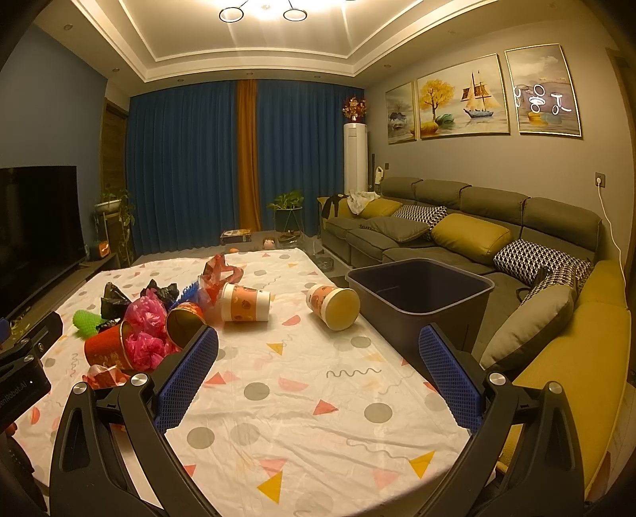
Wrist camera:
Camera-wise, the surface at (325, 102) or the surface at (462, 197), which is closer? the surface at (462, 197)
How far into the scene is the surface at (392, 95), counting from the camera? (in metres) about 2.68 meters
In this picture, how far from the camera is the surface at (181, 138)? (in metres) about 2.71 meters
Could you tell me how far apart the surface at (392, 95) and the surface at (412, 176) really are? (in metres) about 1.23 meters
